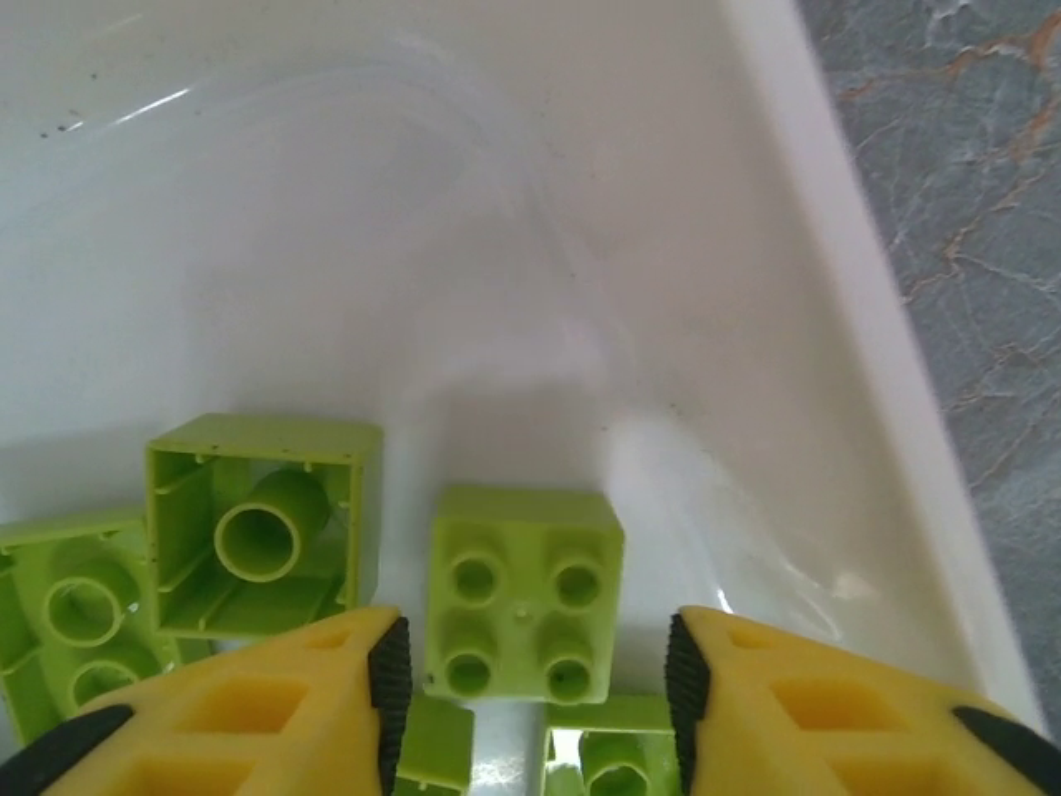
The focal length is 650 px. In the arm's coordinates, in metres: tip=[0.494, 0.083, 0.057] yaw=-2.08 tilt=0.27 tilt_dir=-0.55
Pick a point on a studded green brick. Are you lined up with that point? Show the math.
Studded green brick: pixel (524, 589)
Spot straight below the gripper: (538, 595)
Gap right in the picture ~ -0.003 m
Gap up in the picture ~ 0.001 m
Picture right, in the arm's axes = (cos(yaw), sin(yaw)) = (cos(-2.08), sin(-2.08)) = (-0.487, -0.873)
Picture up, in the arm's axes = (-sin(yaw), cos(yaw)) = (0.873, -0.487)
Move = gap right * picture right + gap up * picture up = -0.003 * (-0.487, -0.873) + 0.001 * (0.873, -0.487) = (0.002, 0.002) m
New position = tip + move = (0.494, 0.083) + (0.002, 0.002) = (0.496, 0.085) m
Distance to move = sqrt(0.002**2 + 0.002**2) = 0.003 m
Lined up (within 0.02 m)? 0.003 < 0.02, so yes
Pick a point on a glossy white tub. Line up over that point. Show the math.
Glossy white tub: pixel (862, 330)
Spot straight below the gripper: (538, 595)
Gap right in the picture ~ 0.063 m
Gap up in the picture ~ 0.041 m
Picture right, in the arm's axes = (cos(yaw), sin(yaw)) = (cos(-2.08), sin(-2.08)) = (-0.487, -0.873)
Picture up, in the arm's axes = (-sin(yaw), cos(yaw)) = (0.873, -0.487)
Move = gap right * picture right + gap up * picture up = 0.063 * (-0.487, -0.873) + 0.041 * (0.873, -0.487) = (0.005, -0.075) m
New position = tip + move = (0.494, 0.083) + (0.005, -0.075) = (0.499, 0.008) m
Distance to move = sqrt(0.005**2 + (-0.075)**2) = 0.075 m
Already lined up (within 0.02 m)? 0.075 >= 0.02, so no
